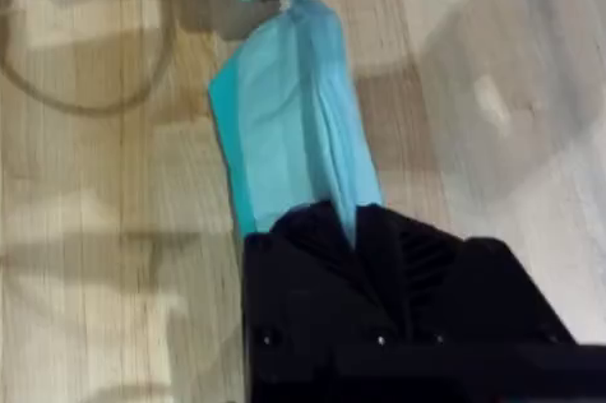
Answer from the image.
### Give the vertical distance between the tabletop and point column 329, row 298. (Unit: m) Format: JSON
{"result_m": 0.170}

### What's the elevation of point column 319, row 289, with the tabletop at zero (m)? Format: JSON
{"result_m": 0.166}

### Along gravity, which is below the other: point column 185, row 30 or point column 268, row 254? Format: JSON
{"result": "point column 185, row 30"}

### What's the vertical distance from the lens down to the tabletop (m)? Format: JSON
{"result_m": 0.282}

